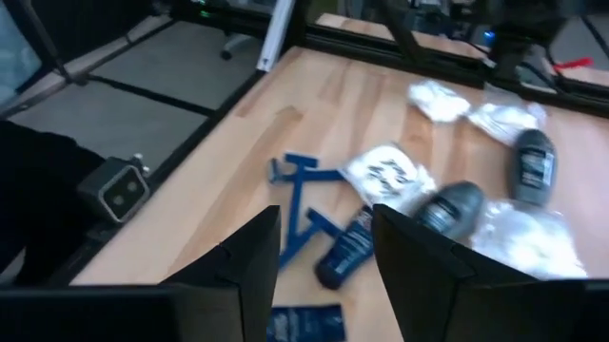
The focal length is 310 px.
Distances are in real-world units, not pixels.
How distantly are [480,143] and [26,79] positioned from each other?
229.7 cm

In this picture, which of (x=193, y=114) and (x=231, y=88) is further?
(x=231, y=88)

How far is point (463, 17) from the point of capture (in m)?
0.369

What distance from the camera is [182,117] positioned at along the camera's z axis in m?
1.721

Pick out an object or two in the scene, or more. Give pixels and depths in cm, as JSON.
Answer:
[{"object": "small dark blue flat packet", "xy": [303, 321], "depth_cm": 24.8}]

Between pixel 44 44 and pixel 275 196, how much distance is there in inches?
87.91

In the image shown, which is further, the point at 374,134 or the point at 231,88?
the point at 231,88

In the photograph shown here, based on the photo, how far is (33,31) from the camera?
5.719 ft

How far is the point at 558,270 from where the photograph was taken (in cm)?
25.5

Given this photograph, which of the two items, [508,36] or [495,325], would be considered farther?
[508,36]

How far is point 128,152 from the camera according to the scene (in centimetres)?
151.0

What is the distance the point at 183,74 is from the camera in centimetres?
202.7

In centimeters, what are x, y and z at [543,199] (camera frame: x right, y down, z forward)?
(25.9, 3.2, 33.0)

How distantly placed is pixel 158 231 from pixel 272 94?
262mm

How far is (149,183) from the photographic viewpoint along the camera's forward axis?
0.332 m

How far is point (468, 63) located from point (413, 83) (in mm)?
111

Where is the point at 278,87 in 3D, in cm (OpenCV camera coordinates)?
(-3.8, -12.7, 48.5)

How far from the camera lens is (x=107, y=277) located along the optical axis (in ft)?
0.864
